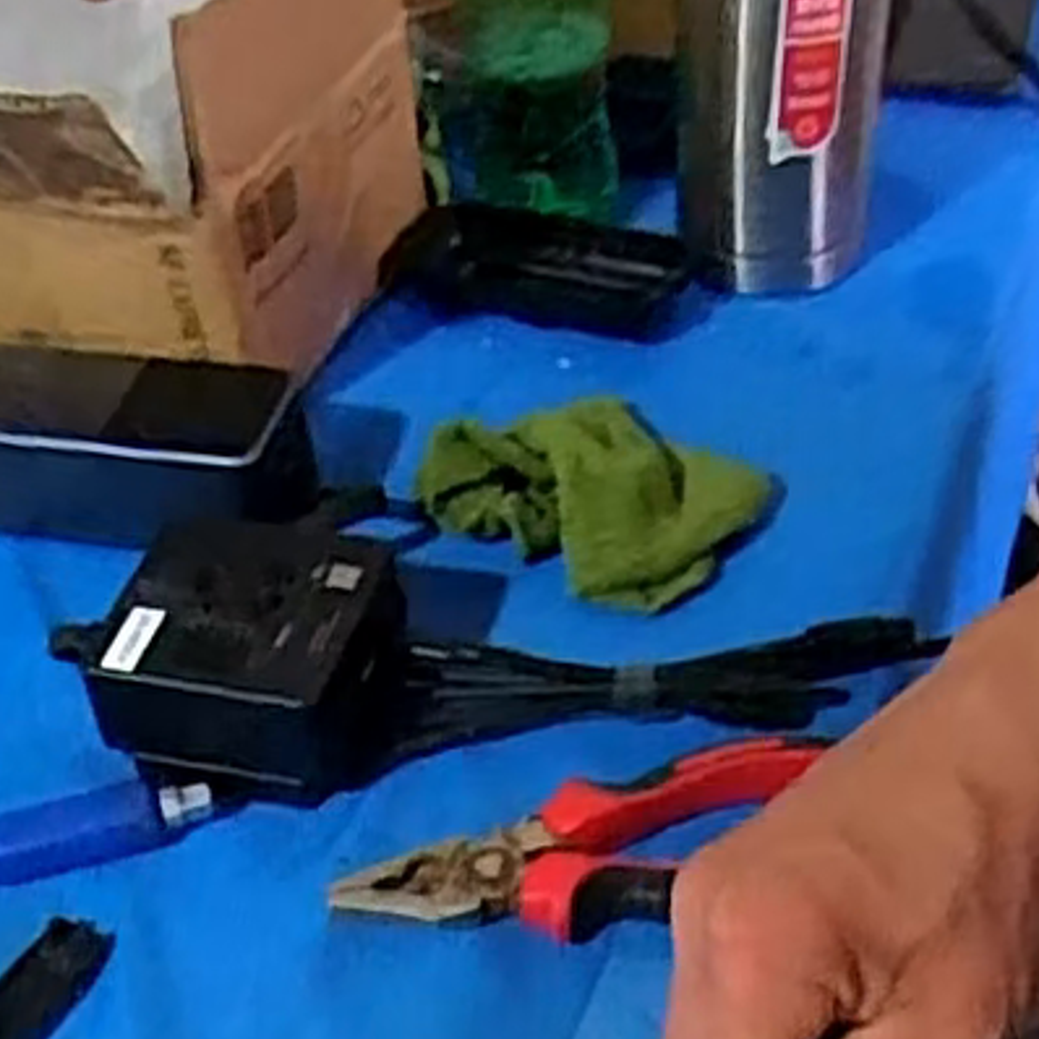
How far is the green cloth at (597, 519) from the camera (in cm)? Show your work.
Edge pixels: (439, 427), (719, 565)
Physical size ≈ 10.9 cm
Apparent size = √((719 - 439)² + (565 - 427)²) = 312 px
Focal length ≈ 1640 px
Depth = focal length · physical size / apparent size = 1640 · 10.9 / 312 = 57.3 cm
